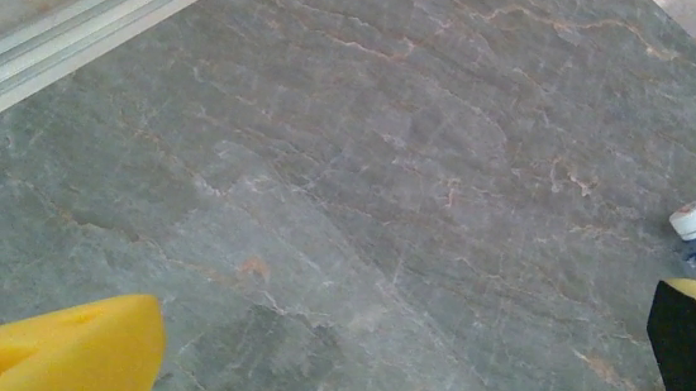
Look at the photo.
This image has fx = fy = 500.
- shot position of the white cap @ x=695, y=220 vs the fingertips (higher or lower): Higher
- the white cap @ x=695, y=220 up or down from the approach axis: Down
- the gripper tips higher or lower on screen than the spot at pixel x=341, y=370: Higher
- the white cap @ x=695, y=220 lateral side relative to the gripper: Right
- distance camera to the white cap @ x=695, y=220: 35.1 centimetres
